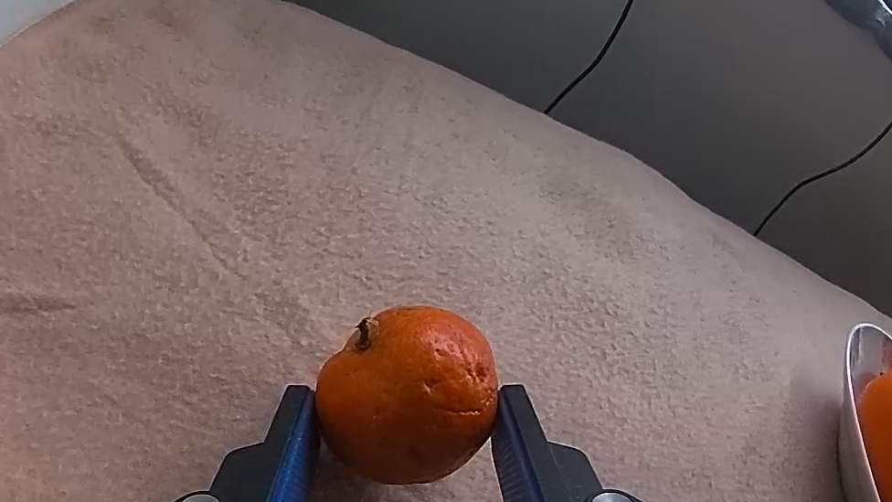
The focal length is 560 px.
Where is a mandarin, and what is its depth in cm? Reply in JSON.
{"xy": [408, 408], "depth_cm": 10.5}
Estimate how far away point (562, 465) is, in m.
0.091
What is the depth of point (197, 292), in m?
0.143
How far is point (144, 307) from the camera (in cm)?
13.4
